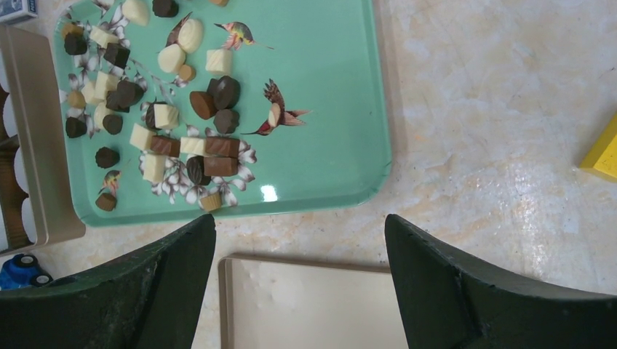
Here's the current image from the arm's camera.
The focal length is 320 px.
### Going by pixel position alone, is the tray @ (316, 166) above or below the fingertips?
Above.

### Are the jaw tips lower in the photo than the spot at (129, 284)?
No.

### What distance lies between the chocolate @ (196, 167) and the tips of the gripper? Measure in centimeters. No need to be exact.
24 cm.

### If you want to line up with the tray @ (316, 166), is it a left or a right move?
Right.

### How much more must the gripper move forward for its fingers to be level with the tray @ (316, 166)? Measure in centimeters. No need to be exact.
13 cm.

